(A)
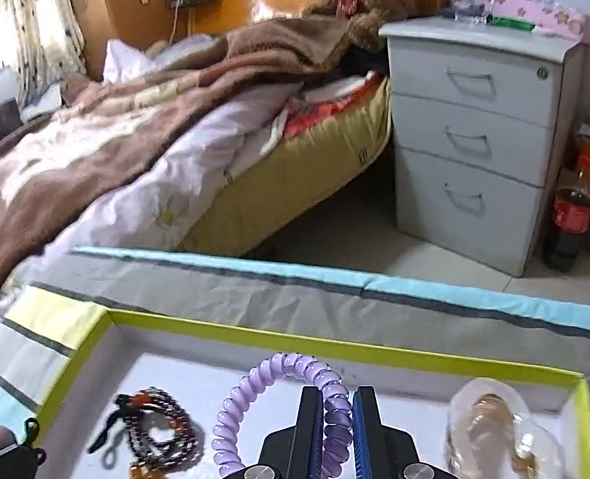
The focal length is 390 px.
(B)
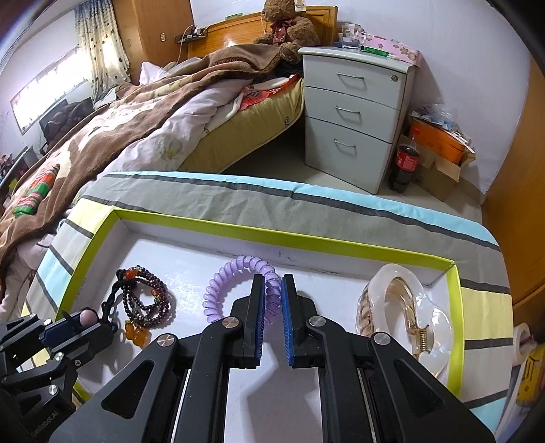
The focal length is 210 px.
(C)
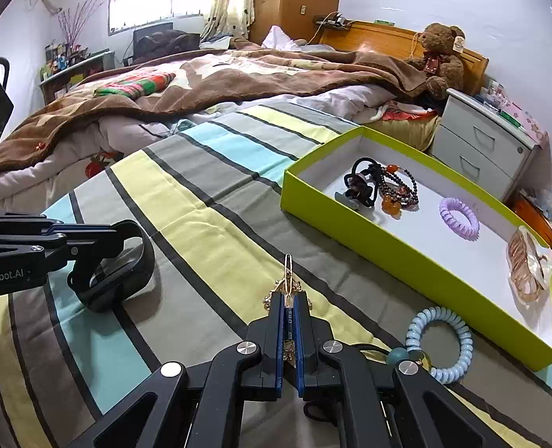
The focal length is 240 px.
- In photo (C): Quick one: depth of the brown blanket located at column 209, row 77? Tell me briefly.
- Estimated at 66.3 centimeters.
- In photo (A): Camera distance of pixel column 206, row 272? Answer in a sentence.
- It's roughly 29.1 centimeters from the lens.
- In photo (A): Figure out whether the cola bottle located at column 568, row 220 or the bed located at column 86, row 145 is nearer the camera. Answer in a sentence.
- The cola bottle is in front.
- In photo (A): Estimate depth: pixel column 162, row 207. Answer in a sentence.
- Its depth is about 57.2 centimeters.
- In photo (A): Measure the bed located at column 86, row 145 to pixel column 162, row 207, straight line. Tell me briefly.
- Roughly 51.3 centimeters.
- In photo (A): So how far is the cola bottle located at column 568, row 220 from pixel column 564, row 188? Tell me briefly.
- Somewhere around 8.2 centimeters.
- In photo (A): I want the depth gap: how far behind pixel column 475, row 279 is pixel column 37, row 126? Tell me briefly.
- Something like 59.8 centimeters.
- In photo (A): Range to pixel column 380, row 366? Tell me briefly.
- Roughly 17.5 centimeters.
